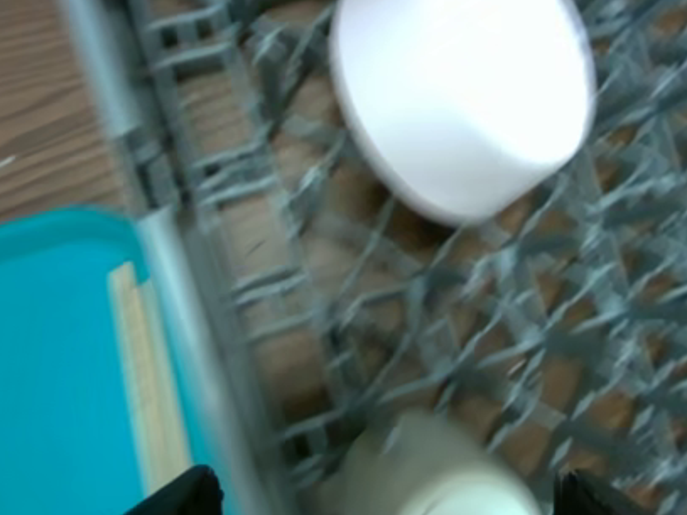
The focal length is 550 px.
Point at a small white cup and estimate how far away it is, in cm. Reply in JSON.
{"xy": [466, 73], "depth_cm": 21.3}
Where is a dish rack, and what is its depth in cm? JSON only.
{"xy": [665, 333], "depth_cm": 31.5}
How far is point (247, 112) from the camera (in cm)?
28.2
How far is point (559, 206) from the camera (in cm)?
30.3
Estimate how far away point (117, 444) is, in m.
0.278
